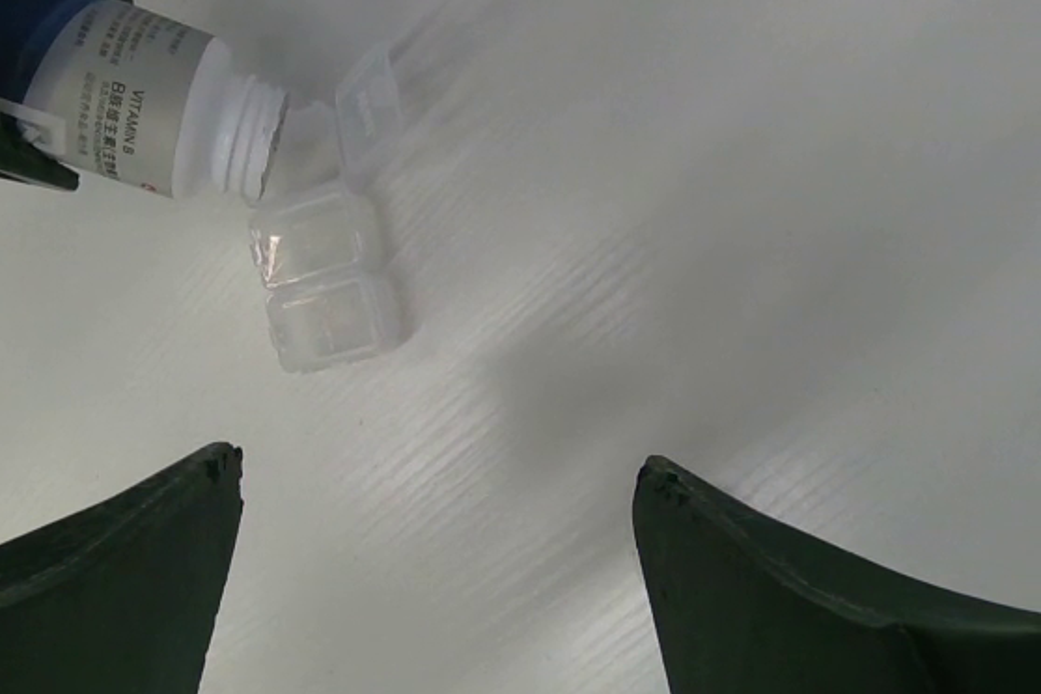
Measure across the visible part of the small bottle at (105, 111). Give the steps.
Real size ≈ 4.6 cm
Edge pixels: (86, 168), (141, 10)
Size in pixels = √((141 − 86)² + (168 − 10)²) = 167 px
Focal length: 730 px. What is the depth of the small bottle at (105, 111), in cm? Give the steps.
Depth = focal length × real size / size in pixels = 730 × 4.6 / 167 = 20.1 cm
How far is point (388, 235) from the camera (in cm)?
26.1
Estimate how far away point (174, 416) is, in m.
0.293
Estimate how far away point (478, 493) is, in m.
0.260
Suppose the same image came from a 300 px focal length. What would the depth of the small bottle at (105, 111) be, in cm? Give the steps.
Depth = focal length × real size / size in pixels = 300 × 4.6 / 167 = 8.3 cm
